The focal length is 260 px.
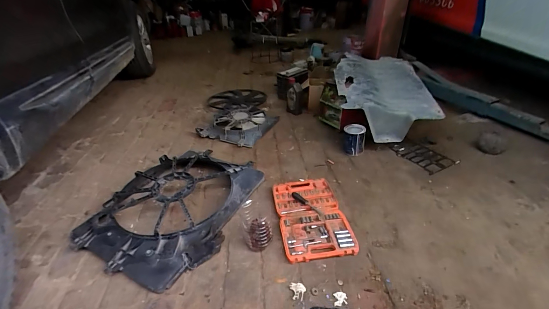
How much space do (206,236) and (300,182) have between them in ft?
1.549

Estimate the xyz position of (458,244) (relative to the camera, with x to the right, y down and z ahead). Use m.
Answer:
(0.619, 0.302, 0.889)

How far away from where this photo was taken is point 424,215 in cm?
99.5

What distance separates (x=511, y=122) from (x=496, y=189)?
628 mm

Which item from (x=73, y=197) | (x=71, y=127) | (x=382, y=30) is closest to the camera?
(x=73, y=197)

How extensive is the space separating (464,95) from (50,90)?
212.1 cm

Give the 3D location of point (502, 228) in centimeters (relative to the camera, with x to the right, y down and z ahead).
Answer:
(81.4, 26.3, 94.2)

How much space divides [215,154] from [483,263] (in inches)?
46.71

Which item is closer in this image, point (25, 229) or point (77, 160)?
point (25, 229)

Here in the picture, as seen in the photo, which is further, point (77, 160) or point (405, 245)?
point (77, 160)

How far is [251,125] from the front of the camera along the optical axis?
158.1 cm

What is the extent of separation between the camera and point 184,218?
107.2cm

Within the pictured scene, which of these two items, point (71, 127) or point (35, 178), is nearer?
point (35, 178)

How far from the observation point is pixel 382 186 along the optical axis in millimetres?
1143

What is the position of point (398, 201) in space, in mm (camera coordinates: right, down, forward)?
(500, 188, 1063)

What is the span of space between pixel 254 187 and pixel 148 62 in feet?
6.785

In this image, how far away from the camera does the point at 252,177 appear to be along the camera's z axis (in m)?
1.212

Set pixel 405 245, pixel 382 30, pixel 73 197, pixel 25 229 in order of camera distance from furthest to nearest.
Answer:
pixel 382 30 → pixel 73 197 → pixel 25 229 → pixel 405 245

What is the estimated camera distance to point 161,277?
32.10 inches

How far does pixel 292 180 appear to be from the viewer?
1.231 metres

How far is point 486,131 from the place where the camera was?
130.3 centimetres

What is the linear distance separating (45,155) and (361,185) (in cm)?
173.7

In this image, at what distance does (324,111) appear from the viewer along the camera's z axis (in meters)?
1.617
